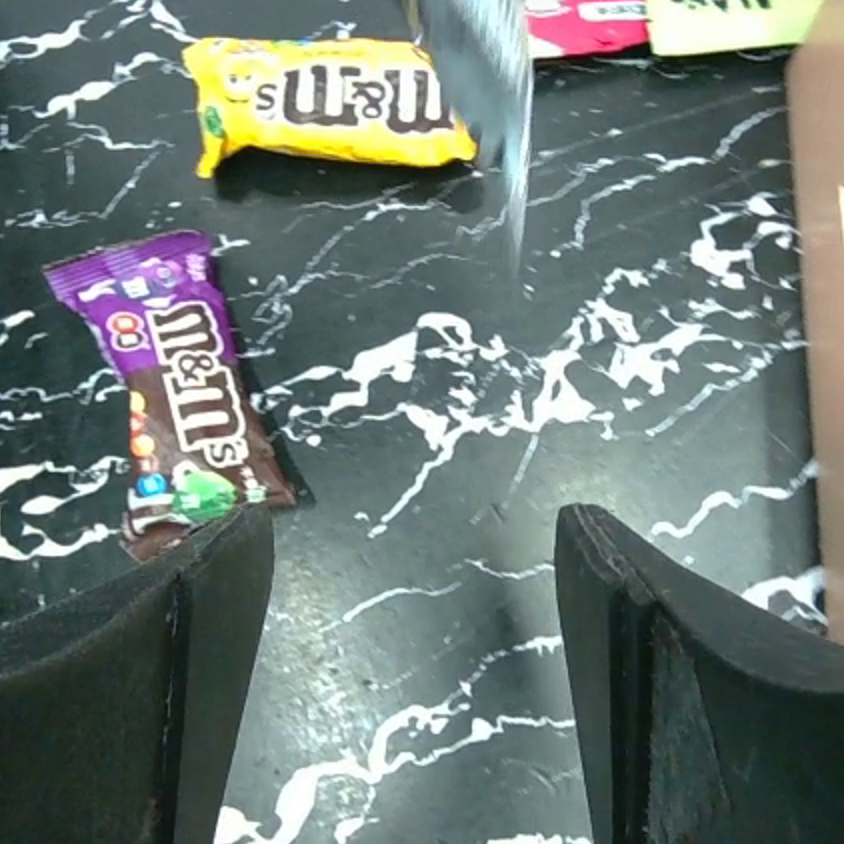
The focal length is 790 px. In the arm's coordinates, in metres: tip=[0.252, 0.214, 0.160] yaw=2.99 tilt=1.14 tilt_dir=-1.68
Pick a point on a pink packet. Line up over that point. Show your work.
Pink packet: pixel (587, 3)
Where the gripper would land: (460, 575)
Error right in the picture: about 0.054 m
Error up in the picture: about 0.231 m
Picture right, in the arm's axes = (cos(yaw), sin(yaw)) = (cos(2.99), sin(2.99)) = (-0.989, 0.151)
Picture up, in the arm's axes = (-sin(yaw), cos(yaw)) = (-0.151, -0.989)
Move = error right * picture right + error up * picture up = 0.054 * (-0.989, 0.151) + 0.231 * (-0.151, -0.989) = (-0.088, -0.220) m
Target = tip + move = (0.252, 0.214) + (-0.088, -0.220) = (0.164, -0.006) m
Distance to move = sqrt((-0.088)^2 + (-0.220)^2) = 0.237 m
Lined up before moving (within 0.02 m)? 0.237 >= 0.02, so no
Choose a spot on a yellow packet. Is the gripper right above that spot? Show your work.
Yellow packet: pixel (357, 101)
Where the gripper would land: (460, 575)
Error right in the picture: about -0.039 m
Error up in the picture: about 0.181 m
Picture right, in the arm's axes = (cos(yaw), sin(yaw)) = (cos(2.99), sin(2.99)) = (-0.989, 0.151)
Picture up, in the arm's axes = (-sin(yaw), cos(yaw)) = (-0.151, -0.989)
Move = error right * picture right + error up * picture up = -0.039 * (-0.989, 0.151) + 0.181 * (-0.151, -0.989) = (0.011, -0.185) m
Target = tip + move = (0.252, 0.214) + (0.011, -0.185) = (0.263, 0.029) m
Distance to move = sqrt(0.011^2 + (-0.185)^2) = 0.185 m
Lined up (within 0.02 m)? 0.185 >= 0.02, so no
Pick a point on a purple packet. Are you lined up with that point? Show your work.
Purple packet: pixel (147, 297)
Where the gripper would land: (460, 575)
Error right in the picture: about -0.120 m
Error up in the picture: about 0.106 m
Picture right, in the arm's axes = (cos(yaw), sin(yaw)) = (cos(2.99), sin(2.99)) = (-0.989, 0.151)
Picture up, in the arm's axes = (-sin(yaw), cos(yaw)) = (-0.151, -0.989)
Move = error right * picture right + error up * picture up = -0.120 * (-0.989, 0.151) + 0.106 * (-0.151, -0.989) = (0.103, -0.123) m
Target = tip + move = (0.252, 0.214) + (0.103, -0.123) = (0.355, 0.091) m
Distance to move = sqrt(0.103^2 + (-0.123)^2) = 0.160 m
Lined up (within 0.02 m)? 0.160 >= 0.02, so no
